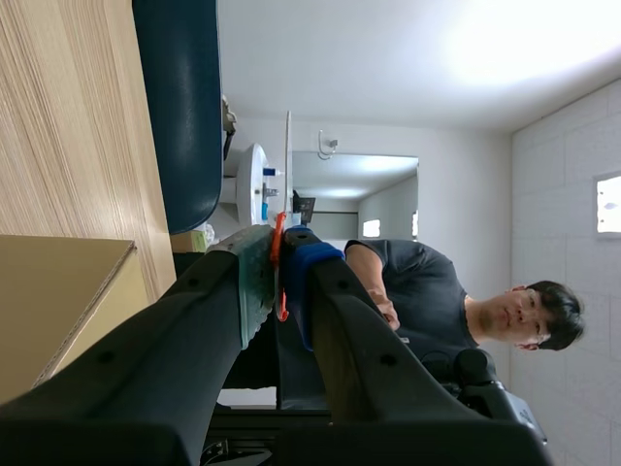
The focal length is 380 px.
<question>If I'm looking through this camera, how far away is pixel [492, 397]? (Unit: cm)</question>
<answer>About 87.7 centimeters</answer>
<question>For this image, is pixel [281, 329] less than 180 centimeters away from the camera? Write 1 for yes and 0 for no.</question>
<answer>1</answer>
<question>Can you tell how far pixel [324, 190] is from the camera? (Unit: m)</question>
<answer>About 3.363 meters</answer>
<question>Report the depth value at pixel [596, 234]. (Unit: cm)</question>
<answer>About 207.5 centimeters</answer>
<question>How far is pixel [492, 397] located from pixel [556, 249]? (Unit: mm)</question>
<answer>About 1871 millimeters</answer>
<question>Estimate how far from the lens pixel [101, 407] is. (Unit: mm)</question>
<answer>About 54 millimeters</answer>
